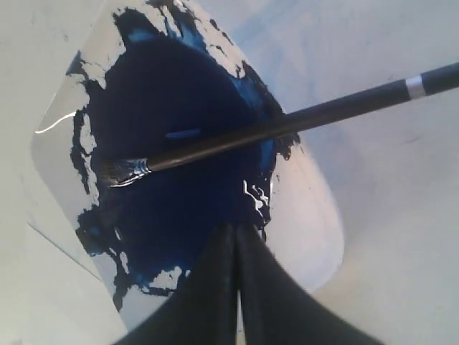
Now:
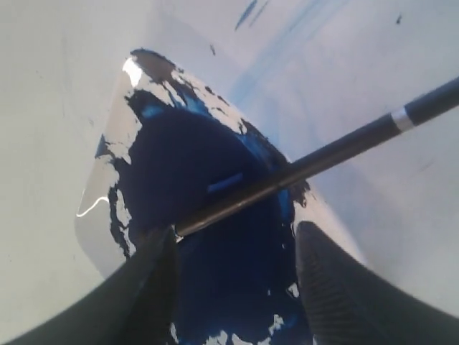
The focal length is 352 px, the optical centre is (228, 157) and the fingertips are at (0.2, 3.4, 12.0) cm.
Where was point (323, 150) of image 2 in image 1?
[322, 106]
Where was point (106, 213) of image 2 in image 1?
[68, 136]
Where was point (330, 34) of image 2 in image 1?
out of view
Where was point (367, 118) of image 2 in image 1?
[369, 83]
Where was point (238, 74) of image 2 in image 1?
[246, 14]
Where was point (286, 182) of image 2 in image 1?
[279, 132]
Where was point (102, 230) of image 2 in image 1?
[61, 152]
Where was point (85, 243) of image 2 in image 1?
[41, 163]
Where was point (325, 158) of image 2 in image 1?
[323, 114]
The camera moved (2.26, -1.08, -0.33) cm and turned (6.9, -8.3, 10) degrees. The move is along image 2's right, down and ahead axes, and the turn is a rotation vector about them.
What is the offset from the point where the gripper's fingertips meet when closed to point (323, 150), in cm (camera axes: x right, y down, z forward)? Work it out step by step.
In image 1: (322, 106)
Lens distortion: small
Corrected for the turn = (322, 106) rotated by (-6.9, 8.3, -10) degrees = (370, 127)
Shift in x = 370 - 323 = 47 px
Pixels from centre = 370 - 228 = 142 px
Depth = (focal length * move right - pixels from centre * move ahead) / shift = (352 * 2.26 - 142 * (-0.33)) / 47 = (795.52 - (-46.86)) / 47 = 842.38 / 47 = 17.9 cm
Right of the camera = (x - centre x) * depth / focal length = (323 - 228) * 17.9 / 352 = 4.8 cm
Down from the camera = (y - centre y) * depth / focal length = (150 - 157) * 17.9 / 352 = -0.4 cm
Offset = (right, down, depth) - fingertips = (4.8, -0.4, 17.9) - (0.2, 3.4, 12.0) = (4.6, -3.8, 5.9) cm
Would the fingertips close on that exact spot? no
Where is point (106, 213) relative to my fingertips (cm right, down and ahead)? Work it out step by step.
In image 1: (68, 136)
Lens distortion: small
Corrected for the turn = (68, 136) rotated by (-6.9, 8.3, -10) degrees = (128, 201)
Shift in x = 128 - 106 = 22 px
Pixels from centre = 128 - 228 = -100 px
Depth = (focal length * move right - pixels from centre * move ahead) / shift = (352 * 2.26 - (-100) * (-0.33)) / 22 = (795.52 - 33) / 22 = 762.52 / 22 = 34.7 cm
Right of the camera = (x - centre x) * depth / focal length = (106 - 228) * 34.7 / 352 = -12.0 cm
Down from the camera = (y - centre y) * depth / focal length = (213 - 157) * 34.7 / 352 = 5.5 cm
Offset = (right, down, depth) - fingertips = (-12.0, 5.5, 34.7) - (0.2, 3.4, 12.0) = (-12.2, 2.1, 22.7) cm
Would the fingertips close on that exact spot? no
